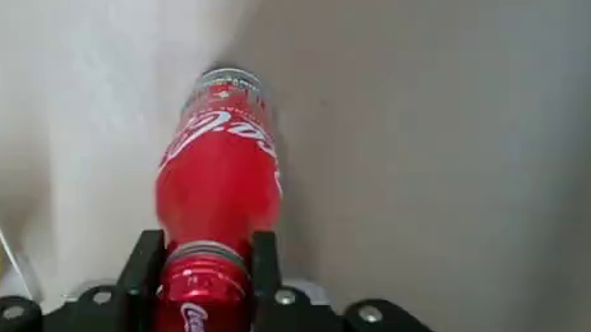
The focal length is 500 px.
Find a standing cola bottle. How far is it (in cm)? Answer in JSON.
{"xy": [215, 169], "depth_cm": 18.2}
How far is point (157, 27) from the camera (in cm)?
29.6
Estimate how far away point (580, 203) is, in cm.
31.5
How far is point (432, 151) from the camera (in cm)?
31.0
